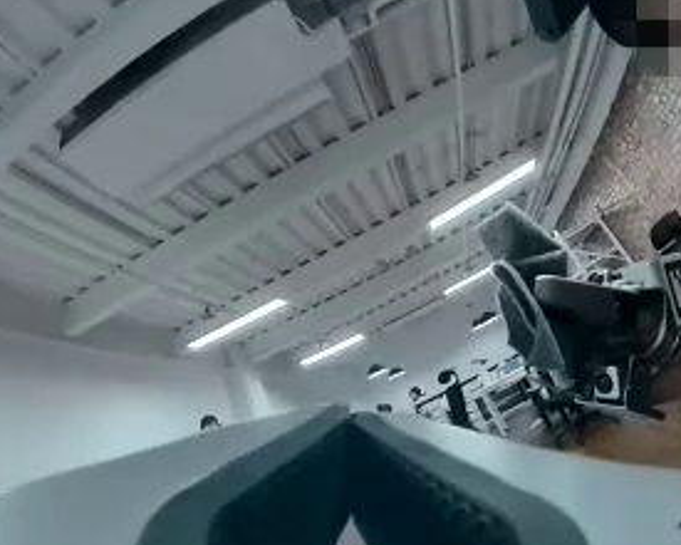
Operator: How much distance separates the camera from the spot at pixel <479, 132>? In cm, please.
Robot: 419.8 cm.
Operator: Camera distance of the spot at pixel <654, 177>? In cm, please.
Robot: 350.8 cm.
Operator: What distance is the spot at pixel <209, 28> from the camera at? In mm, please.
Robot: 1759 mm.
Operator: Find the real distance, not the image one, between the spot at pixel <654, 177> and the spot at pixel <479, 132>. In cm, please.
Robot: 221.1 cm.
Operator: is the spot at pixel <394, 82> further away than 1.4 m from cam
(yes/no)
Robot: Yes.
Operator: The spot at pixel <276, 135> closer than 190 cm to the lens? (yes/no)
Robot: No.
